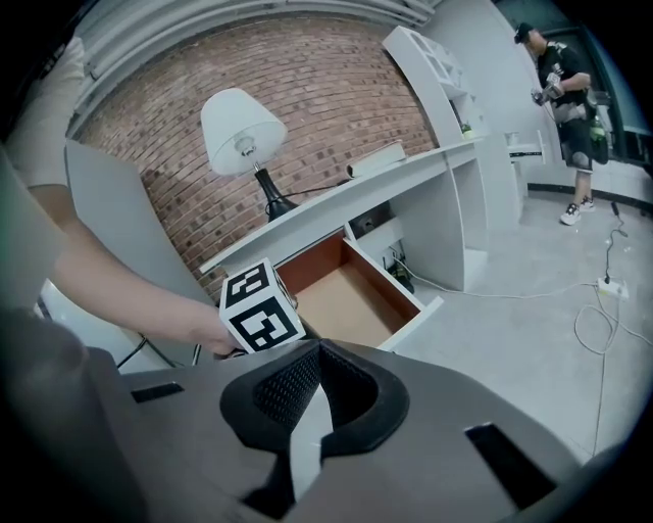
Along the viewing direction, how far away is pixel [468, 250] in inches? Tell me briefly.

Maybe 30.7in.

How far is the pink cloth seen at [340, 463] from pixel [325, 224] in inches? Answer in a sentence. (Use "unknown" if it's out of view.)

unknown

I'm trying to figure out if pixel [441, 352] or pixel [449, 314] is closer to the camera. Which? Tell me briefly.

Pixel [441, 352], I think.

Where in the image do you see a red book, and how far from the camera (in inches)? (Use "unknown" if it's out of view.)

unknown

